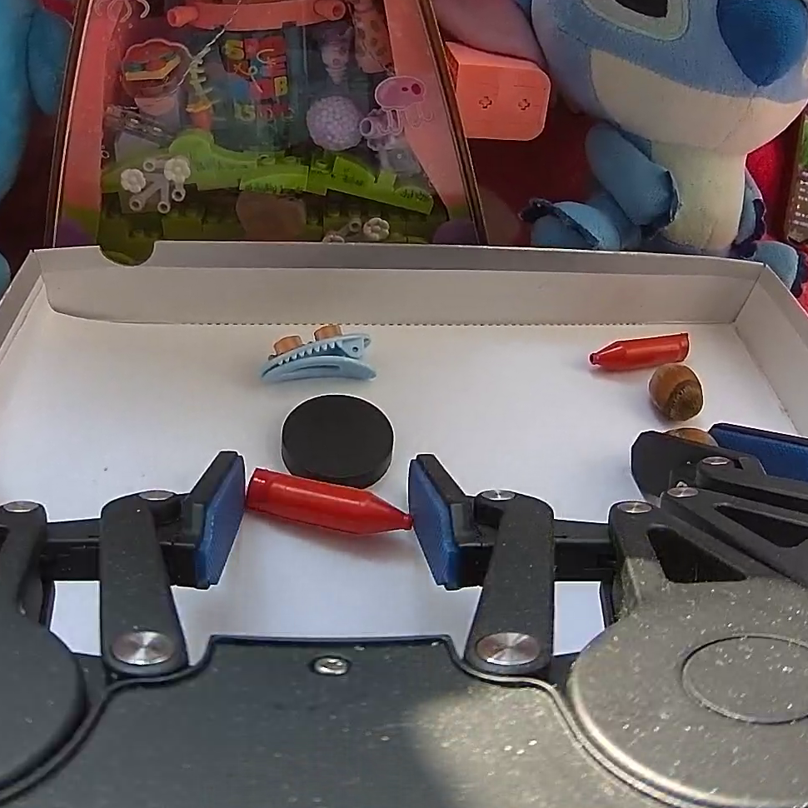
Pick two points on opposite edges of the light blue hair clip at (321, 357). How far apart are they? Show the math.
Physical size ~ 3.2 cm
Opposite edges: (268, 359), (366, 356)
Size in pixels = sqrt((366 - 268)**2 + (359 - 356)**2) = 98 px
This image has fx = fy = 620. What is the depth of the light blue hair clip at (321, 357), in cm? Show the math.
Depth = focal length * physical size / size in pixels = 620 * 3.2 / 98 = 20.2 cm
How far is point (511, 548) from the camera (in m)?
0.084
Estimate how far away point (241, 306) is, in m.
0.221
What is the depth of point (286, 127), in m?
0.219
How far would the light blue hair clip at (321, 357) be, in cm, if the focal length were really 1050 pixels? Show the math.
Depth = focal length * physical size / size in pixels = 1050 * 3.2 / 98 = 34.3 cm
